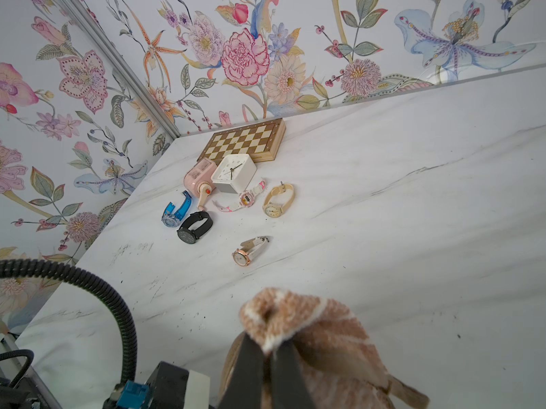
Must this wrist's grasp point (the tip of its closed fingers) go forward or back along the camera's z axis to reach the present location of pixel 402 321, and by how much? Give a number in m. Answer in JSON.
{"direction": "forward", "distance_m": 0.174}

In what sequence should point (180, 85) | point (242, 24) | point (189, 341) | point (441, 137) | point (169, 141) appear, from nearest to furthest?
1. point (189, 341)
2. point (441, 137)
3. point (242, 24)
4. point (180, 85)
5. point (169, 141)

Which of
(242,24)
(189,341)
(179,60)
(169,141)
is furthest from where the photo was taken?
(169,141)

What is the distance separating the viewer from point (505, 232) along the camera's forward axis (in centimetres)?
28.2

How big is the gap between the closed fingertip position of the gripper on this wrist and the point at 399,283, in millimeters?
257

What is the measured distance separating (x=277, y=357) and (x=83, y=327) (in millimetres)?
599

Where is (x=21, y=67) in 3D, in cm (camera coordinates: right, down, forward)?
(-67.5, -34.2, 57.4)

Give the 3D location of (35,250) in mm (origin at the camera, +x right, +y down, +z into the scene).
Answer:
(-662, 120, 615)

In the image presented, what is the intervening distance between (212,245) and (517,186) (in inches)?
18.70

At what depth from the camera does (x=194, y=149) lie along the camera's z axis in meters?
0.762

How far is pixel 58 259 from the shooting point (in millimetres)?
659

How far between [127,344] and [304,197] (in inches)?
13.06

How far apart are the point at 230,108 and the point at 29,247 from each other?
686 millimetres

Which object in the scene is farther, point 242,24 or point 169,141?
point 169,141

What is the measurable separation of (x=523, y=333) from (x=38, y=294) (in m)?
0.989

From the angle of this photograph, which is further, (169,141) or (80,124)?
(169,141)

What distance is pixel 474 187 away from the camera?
325mm

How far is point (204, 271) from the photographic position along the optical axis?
43.1 cm

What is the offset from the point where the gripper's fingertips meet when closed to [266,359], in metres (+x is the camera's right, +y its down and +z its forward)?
(0.001, -0.003, -0.025)

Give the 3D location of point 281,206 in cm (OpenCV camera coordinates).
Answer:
(1.4, 0.2, 44.8)

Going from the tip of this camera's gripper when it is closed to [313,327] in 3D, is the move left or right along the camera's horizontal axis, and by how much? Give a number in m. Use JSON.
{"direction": "right", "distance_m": 0.018}

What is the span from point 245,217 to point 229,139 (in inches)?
10.58

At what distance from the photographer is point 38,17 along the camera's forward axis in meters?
0.593

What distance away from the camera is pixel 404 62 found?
1.653ft

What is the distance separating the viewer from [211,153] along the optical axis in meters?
0.635

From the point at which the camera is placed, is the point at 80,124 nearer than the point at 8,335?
No

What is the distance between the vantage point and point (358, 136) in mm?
477
